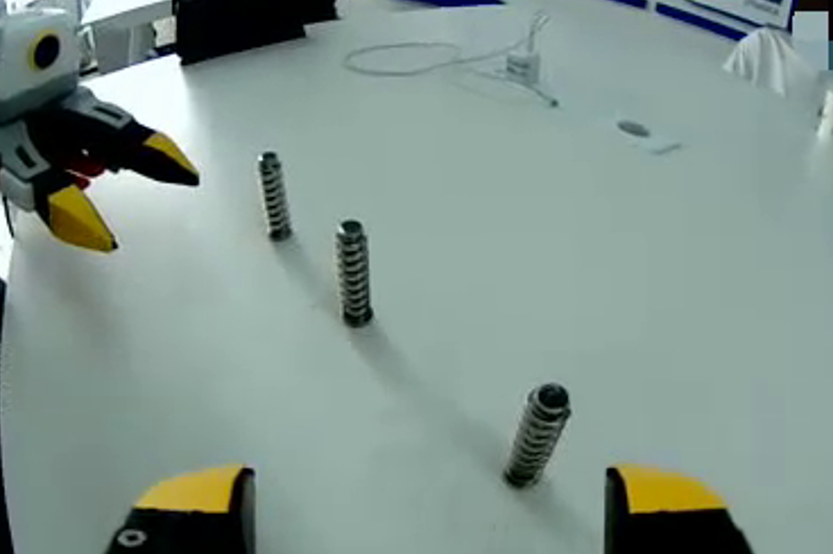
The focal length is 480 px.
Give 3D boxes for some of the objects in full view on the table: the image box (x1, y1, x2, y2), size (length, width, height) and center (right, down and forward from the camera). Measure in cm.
metal spring bolt: [503, 382, 570, 488], [1.2, 1.2, 5.8], [4.2, 6.3, 16.3] cm
metal spring bolt: [335, 219, 373, 328], [1.3, 1.3, 5.7], [-3.0, 0.2, 23.1] cm

